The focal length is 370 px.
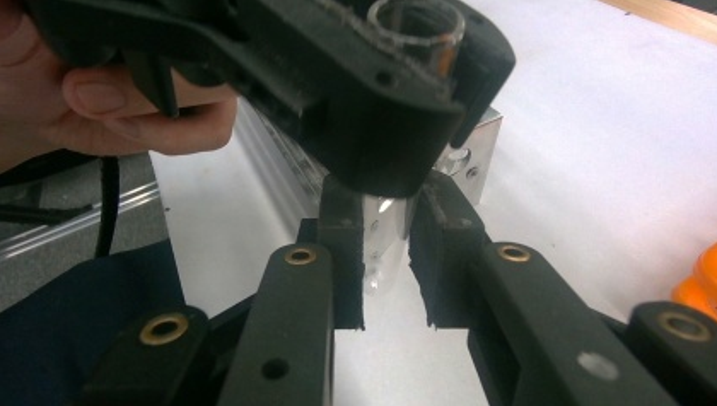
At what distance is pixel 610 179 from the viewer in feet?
0.833

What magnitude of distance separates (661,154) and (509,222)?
0.131m

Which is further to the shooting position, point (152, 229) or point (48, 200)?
point (48, 200)

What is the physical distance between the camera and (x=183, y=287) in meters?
0.233

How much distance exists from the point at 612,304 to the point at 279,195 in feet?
0.716

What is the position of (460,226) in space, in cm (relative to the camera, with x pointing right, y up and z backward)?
(2.1, -0.5, -7.7)

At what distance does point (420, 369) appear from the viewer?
0.189m

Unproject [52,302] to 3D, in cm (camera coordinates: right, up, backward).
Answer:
(-23.2, -7.5, -27.8)

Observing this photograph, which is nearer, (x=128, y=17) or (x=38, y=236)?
(x=128, y=17)

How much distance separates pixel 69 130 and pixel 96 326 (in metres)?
0.177

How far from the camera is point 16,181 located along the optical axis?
3.975ft

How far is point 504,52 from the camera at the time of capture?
0.209 ft

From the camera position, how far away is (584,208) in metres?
0.241

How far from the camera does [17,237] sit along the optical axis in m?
1.129

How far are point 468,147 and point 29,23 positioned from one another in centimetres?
18.1

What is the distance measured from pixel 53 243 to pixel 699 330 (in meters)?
1.436

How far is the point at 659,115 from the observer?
0.290 m

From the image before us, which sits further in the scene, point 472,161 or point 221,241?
point 221,241

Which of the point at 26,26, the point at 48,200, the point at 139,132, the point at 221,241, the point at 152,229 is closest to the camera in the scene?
the point at 26,26

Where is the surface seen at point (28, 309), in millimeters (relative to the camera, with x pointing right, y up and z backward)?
(-248, -80, -277)

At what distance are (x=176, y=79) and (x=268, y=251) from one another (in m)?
0.145

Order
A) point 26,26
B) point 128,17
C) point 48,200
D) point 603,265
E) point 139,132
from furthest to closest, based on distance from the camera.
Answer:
point 48,200, point 603,265, point 139,132, point 26,26, point 128,17

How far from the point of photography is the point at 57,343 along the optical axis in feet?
0.836
